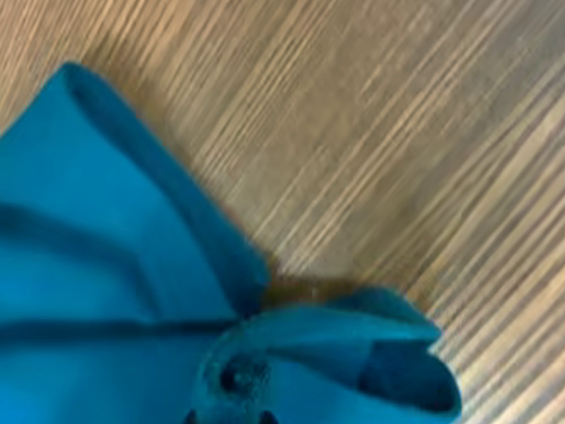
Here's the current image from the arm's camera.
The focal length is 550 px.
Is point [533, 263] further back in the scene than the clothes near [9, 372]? no
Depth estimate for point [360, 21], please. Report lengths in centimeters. 18.4 cm
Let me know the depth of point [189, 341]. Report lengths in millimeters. 213 mm
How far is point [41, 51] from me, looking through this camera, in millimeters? 211 mm
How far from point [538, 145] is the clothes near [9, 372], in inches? 8.9 in
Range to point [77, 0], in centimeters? 20.4 cm
